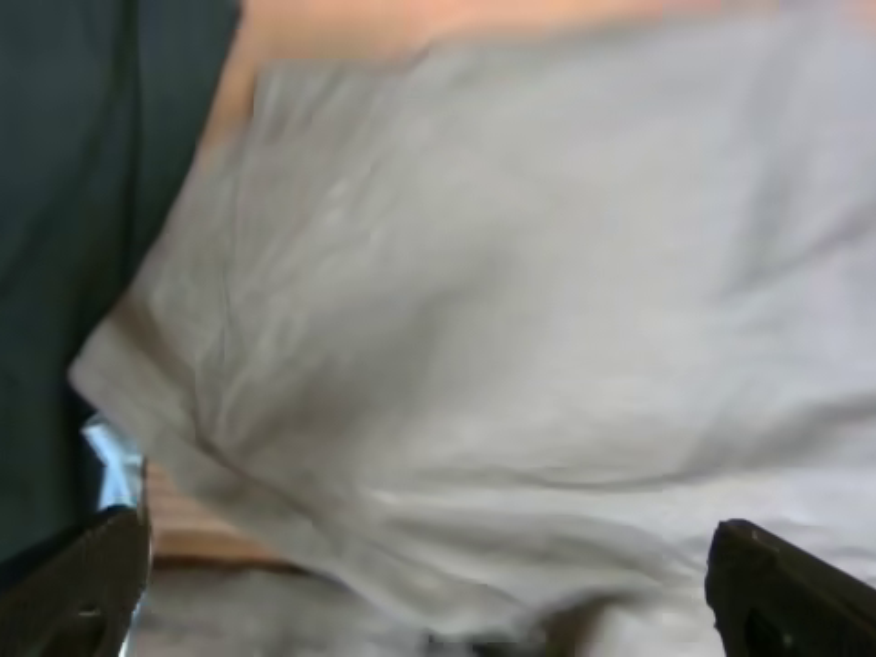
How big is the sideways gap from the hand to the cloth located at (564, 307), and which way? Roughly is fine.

6 centimetres right

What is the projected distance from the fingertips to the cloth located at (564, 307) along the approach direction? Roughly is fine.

18 centimetres

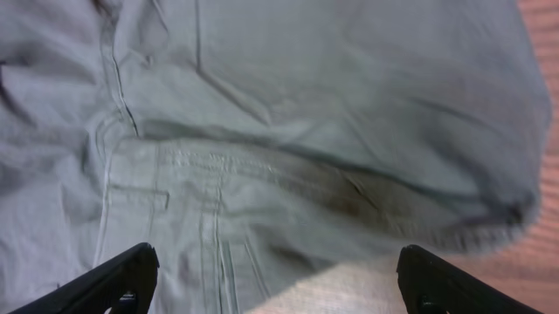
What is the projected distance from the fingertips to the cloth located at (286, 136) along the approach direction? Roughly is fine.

13 centimetres

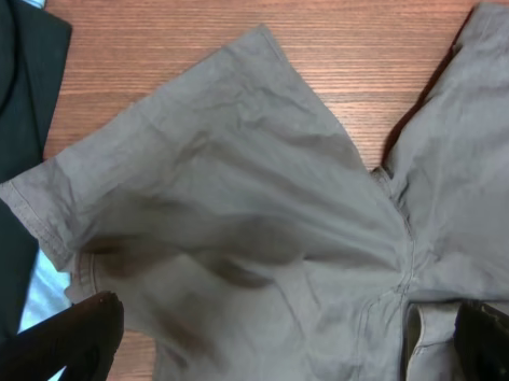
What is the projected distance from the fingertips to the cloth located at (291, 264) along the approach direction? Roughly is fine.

19 centimetres

